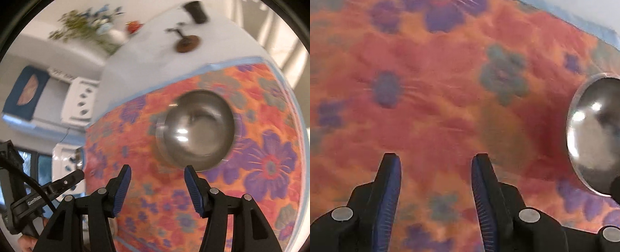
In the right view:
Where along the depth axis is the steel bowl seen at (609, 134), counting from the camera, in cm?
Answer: 28.3 centimeters
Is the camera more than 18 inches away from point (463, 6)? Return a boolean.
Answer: false
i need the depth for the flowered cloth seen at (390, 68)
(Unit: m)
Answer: 0.265 meters
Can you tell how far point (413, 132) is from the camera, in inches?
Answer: 10.4 inches
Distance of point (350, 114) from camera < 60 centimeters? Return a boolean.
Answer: true
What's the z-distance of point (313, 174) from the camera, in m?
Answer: 0.234 meters
